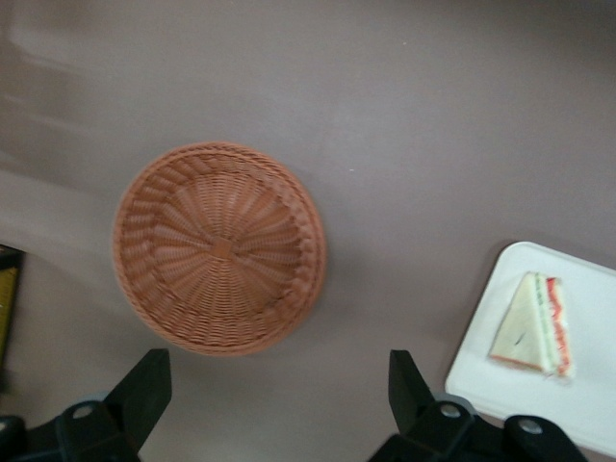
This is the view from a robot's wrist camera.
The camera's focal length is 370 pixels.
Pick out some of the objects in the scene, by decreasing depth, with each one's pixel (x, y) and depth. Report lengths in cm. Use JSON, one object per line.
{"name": "white tray", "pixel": [584, 408], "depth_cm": 56.2}
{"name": "black and yellow box", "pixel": [11, 259], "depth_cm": 55.2}
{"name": "brown wicker basket", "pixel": [219, 249], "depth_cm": 54.0}
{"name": "sandwich", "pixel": [532, 334], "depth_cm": 48.8}

